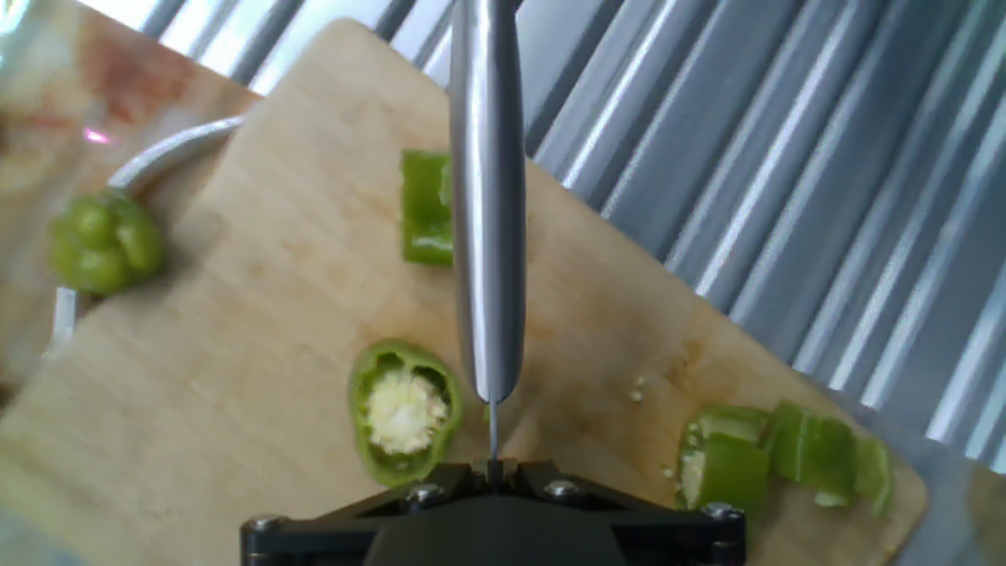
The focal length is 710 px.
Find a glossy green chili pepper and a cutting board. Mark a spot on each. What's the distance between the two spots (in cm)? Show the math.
Glossy green chili pepper: pixel (106, 252), depth ≈ 26.4 cm
Cutting board: pixel (176, 431), depth ≈ 26.9 cm
Offset in the image plane ≈ 7.1 cm
Depth offset = 26.9 - 26.4 = 0.5 cm
Total distance = √(offset in the image plane² + depth offset²) = √(7.1² + 0.5²) = 7.1 cm
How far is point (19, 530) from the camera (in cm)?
26.2
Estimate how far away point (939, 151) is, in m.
0.351
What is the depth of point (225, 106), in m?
0.293
